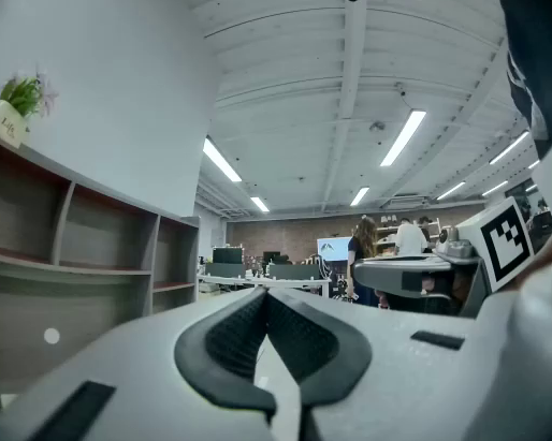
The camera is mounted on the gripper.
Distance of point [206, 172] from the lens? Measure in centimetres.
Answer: 331cm
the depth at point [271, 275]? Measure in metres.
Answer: 2.66m
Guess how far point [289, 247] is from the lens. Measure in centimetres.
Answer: 502cm
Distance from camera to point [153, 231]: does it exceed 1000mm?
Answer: no
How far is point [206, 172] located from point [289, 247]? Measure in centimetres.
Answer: 324cm
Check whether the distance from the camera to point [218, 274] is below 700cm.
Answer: yes
